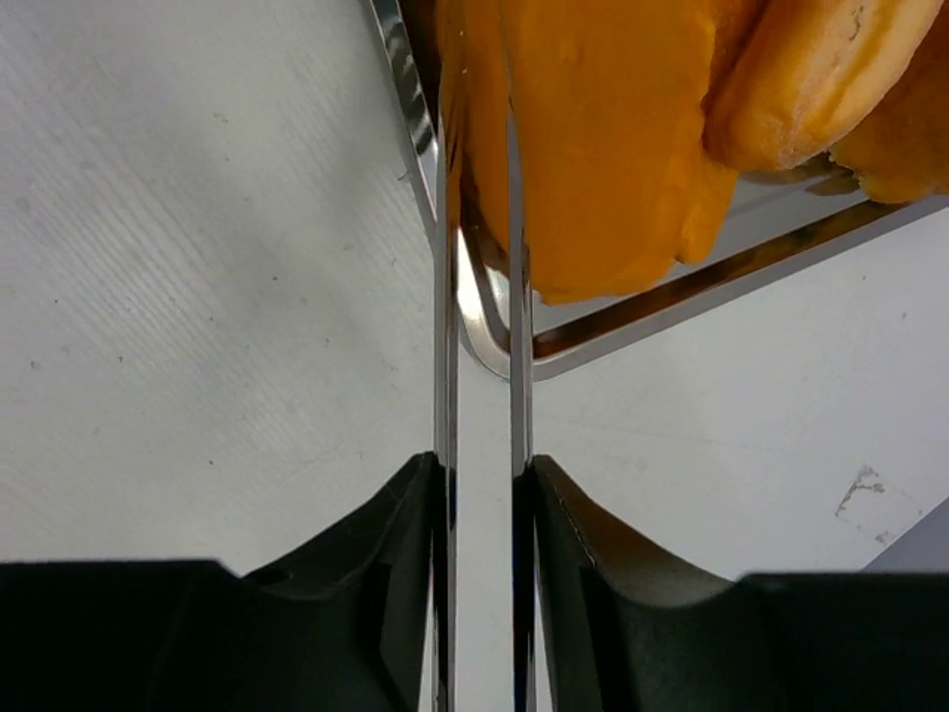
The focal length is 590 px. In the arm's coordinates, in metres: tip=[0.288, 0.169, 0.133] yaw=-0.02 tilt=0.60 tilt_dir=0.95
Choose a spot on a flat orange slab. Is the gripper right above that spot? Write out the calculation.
Flat orange slab: pixel (593, 149)
Spot straight below the gripper: (380, 306)
Offset right in the picture ≈ 0.069 m
Offset up in the picture ≈ 0.065 m
Picture right, in the arm's axes = (cos(yaw), sin(yaw)) = (cos(-0.02), sin(-0.02)) = (1.000, -0.020)
Picture up, in the arm's axes = (-sin(yaw), cos(yaw)) = (0.020, 1.000)
Move = offset right × picture right + offset up × picture up = 0.069 × (1.000, -0.020) + 0.065 × (0.020, 1.000) = (0.070, 0.064) m
New position = tip + move = (0.288, 0.169) + (0.070, 0.064) = (0.358, 0.233) m
Length of the move = √(0.070² + 0.064²) = 0.095 m
Lined up (within 0.02 m)? 0.095 ≥ 0.02, so no
